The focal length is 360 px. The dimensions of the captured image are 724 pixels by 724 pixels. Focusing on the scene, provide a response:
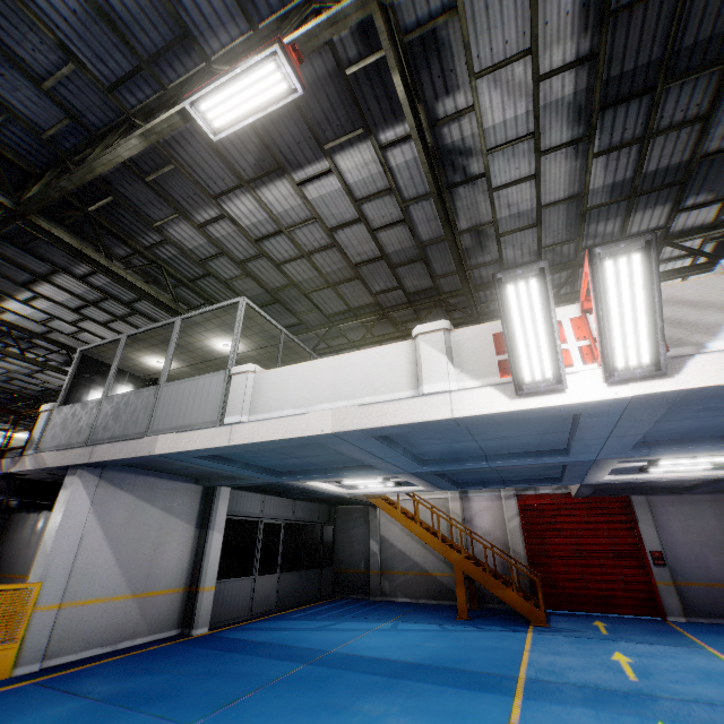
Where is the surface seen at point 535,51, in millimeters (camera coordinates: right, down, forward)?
(2700, -4829, 5629)

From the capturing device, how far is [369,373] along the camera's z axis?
5.93m

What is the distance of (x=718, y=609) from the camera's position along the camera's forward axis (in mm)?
11367

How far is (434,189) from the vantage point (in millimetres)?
6582

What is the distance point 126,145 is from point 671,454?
11.2m

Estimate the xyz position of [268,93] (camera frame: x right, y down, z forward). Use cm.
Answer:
(-126, -362, 487)

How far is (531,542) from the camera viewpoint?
14133mm

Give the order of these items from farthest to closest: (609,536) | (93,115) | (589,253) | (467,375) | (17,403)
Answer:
(17,403), (609,536), (93,115), (467,375), (589,253)

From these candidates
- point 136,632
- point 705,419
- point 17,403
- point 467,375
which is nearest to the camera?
point 467,375

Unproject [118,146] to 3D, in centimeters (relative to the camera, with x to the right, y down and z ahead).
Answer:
(-407, -360, 604)

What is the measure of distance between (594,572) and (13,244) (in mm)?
20673

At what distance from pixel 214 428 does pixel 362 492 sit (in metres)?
7.53

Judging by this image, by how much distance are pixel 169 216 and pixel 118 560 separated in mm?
8312

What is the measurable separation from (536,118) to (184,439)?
8.84 metres

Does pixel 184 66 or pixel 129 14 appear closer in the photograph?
pixel 129 14

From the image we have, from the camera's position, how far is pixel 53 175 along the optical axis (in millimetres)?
7188

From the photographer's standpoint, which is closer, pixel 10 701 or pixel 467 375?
pixel 467 375

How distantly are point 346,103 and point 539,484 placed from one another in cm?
1089

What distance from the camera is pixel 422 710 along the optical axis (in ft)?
17.7

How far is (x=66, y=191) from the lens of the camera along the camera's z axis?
6652 mm

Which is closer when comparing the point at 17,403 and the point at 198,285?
the point at 198,285

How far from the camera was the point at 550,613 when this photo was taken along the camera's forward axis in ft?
41.8

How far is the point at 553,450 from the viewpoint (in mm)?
7387
